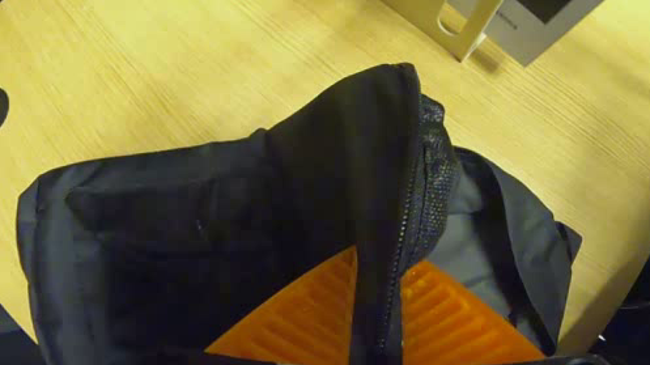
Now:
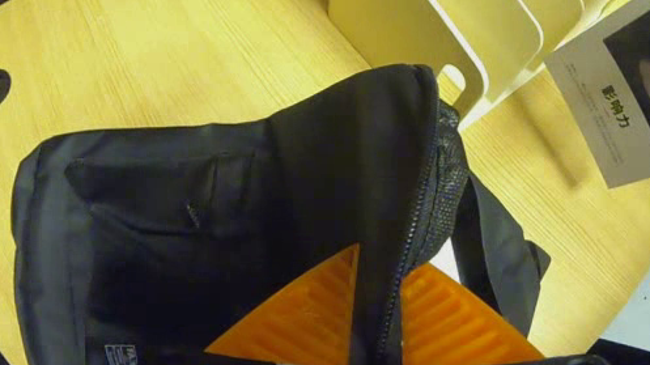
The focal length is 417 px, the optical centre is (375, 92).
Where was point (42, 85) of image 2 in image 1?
[41, 92]
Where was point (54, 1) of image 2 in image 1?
[32, 4]
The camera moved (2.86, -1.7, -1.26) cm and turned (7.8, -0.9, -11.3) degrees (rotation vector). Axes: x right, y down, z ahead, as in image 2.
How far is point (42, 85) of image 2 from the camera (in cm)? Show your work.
In image 1: (41, 92)
Lens distortion: too large to triangulate
Depth ≈ 36.0 cm
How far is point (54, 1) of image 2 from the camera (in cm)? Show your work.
In image 1: (32, 4)
Lens distortion: too large to triangulate
Depth ≈ 41.4 cm
